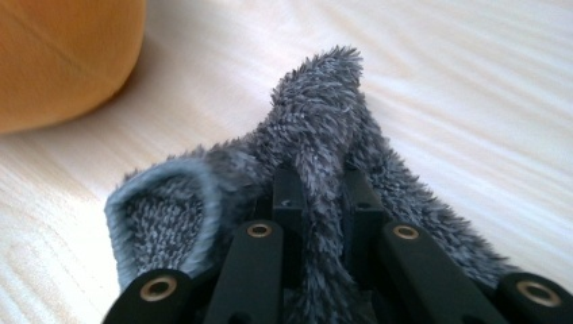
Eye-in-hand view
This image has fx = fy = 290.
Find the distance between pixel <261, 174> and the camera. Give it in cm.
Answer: 9.1 cm
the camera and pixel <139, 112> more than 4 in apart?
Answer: yes
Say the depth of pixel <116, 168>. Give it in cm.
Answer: 13.1 cm
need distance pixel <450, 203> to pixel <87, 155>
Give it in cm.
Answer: 15.9 cm
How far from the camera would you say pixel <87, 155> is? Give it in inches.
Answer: 5.3 in
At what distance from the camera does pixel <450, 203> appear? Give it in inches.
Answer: 4.6 in
